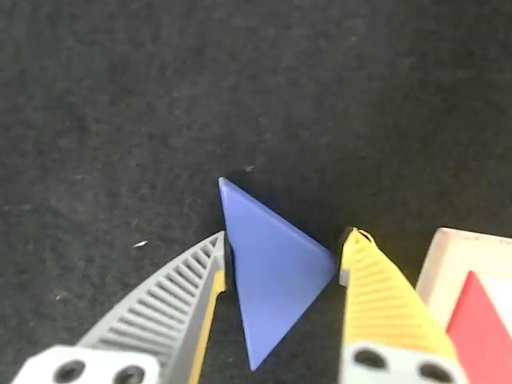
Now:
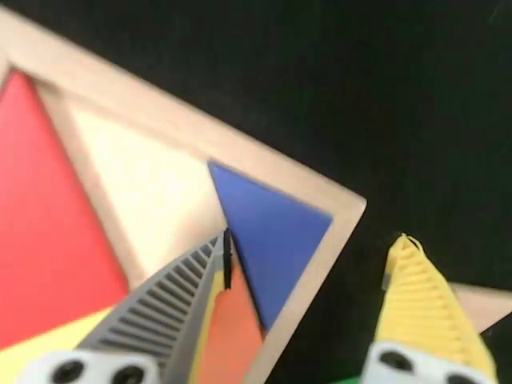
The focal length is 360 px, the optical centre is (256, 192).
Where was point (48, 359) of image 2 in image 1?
on the gripper
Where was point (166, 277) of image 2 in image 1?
on the gripper
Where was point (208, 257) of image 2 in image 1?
on the gripper
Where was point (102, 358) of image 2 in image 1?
on the gripper
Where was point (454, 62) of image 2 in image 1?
out of view
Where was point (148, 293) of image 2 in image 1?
on the gripper
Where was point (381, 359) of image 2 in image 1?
on the gripper
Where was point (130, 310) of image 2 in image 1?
on the gripper
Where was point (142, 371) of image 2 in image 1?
on the gripper
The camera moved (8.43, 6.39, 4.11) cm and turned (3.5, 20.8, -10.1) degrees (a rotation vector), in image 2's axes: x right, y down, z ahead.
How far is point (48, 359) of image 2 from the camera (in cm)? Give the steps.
Same point in image 1: it moves with the camera, so can't triangulate
Depth by eye: about 7.0 cm
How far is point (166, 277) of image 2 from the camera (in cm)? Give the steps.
Same point in image 1: it moves with the camera, so can't triangulate
Depth by eye: about 10.2 cm
